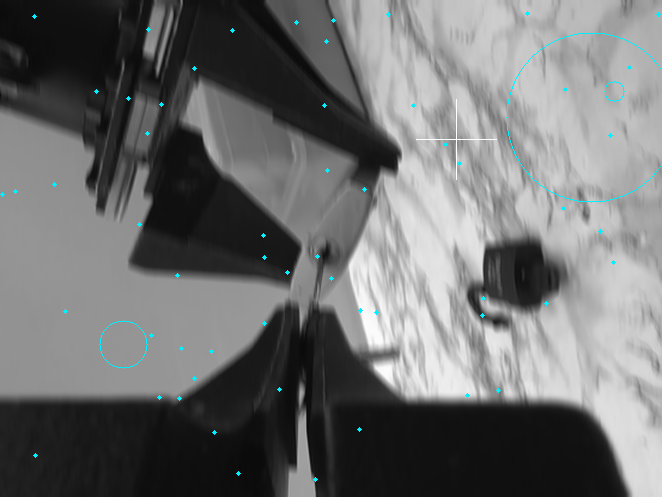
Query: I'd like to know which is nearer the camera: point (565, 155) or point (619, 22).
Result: Point (619, 22)
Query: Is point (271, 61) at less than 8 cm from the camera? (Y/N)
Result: N
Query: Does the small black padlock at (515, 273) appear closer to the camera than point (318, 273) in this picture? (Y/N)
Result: N
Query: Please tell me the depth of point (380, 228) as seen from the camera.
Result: 66.9 cm
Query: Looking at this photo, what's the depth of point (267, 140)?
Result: 58.4 cm
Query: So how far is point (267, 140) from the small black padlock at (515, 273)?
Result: 34.3 cm
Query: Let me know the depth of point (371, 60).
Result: 60.8 cm
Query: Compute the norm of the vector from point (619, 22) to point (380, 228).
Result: 40.5 cm
